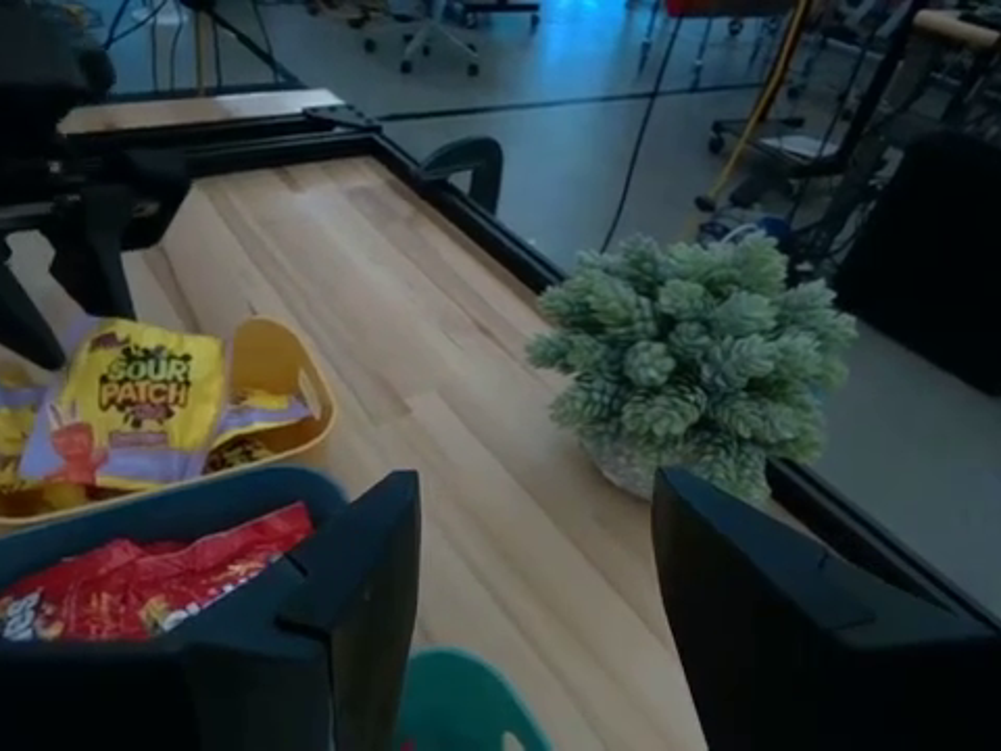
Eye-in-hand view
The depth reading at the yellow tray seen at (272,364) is 363 mm.
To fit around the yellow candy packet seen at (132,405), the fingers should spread 74 mm.
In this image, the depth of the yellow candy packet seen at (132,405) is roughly 291 mm.
